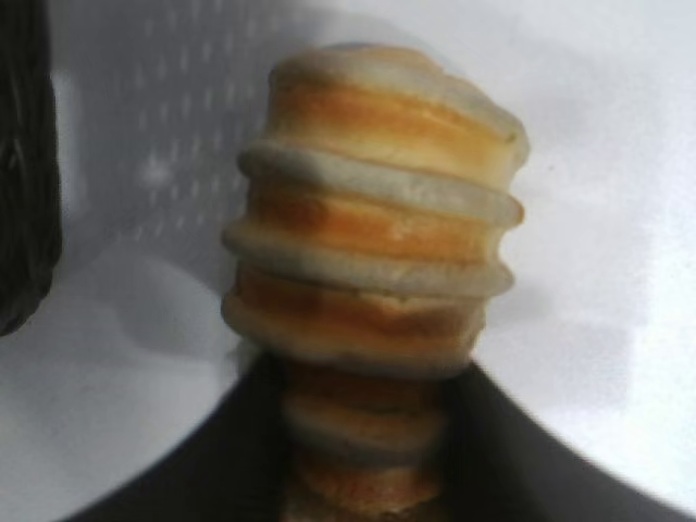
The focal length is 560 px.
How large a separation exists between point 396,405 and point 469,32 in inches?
3.84

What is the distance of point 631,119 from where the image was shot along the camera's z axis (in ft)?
0.472

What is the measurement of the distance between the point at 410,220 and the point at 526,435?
0.039 metres

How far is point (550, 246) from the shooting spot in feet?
0.493

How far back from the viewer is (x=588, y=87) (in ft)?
0.472

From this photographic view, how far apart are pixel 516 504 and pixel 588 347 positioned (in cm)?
9.6

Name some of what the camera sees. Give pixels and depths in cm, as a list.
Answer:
- bread (375, 227): 9.7 cm

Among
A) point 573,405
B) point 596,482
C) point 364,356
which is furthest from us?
point 573,405

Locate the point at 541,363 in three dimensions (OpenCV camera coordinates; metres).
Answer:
(0.052, 0.032, 0.155)

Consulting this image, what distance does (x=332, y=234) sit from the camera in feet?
0.321

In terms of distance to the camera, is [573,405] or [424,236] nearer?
[424,236]

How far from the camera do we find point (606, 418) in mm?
155

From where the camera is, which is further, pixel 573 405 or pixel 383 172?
pixel 573 405

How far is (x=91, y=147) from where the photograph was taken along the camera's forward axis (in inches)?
6.46

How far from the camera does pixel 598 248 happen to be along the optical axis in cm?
14.9

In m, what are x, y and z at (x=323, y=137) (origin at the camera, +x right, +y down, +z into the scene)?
(-0.005, -0.020, 0.100)

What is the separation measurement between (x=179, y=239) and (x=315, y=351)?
0.082m

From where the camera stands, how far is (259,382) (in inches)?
4.00
